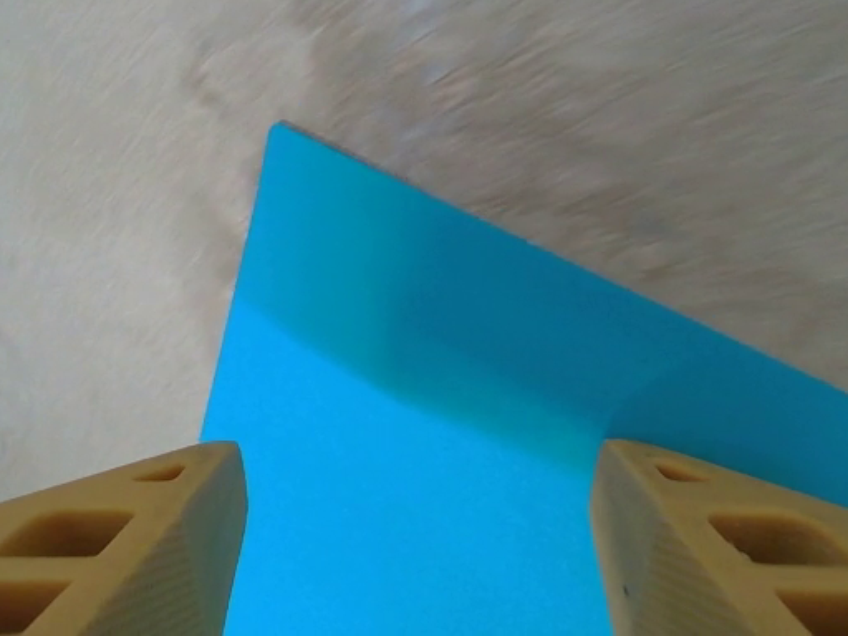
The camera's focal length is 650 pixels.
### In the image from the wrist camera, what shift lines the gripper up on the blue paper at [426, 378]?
1 mm to the right, then 6 mm up

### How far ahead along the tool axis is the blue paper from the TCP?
13 mm

